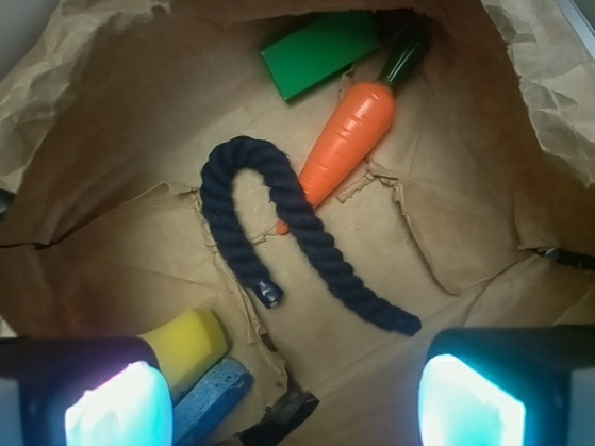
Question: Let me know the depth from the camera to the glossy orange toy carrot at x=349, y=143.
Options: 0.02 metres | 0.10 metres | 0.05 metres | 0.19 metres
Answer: 0.19 metres

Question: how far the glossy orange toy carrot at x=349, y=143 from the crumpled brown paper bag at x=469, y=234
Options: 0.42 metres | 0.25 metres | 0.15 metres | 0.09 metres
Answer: 0.09 metres

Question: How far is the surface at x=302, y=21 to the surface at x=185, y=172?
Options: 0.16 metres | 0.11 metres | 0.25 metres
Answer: 0.11 metres

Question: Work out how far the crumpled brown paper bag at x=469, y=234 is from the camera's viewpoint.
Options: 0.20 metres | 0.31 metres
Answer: 0.20 metres

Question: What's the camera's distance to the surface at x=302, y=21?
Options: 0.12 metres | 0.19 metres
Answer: 0.19 metres

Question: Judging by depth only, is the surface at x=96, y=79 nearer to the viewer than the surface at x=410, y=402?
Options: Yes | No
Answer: Yes

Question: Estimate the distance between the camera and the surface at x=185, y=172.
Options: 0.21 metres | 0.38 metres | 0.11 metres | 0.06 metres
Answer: 0.21 metres

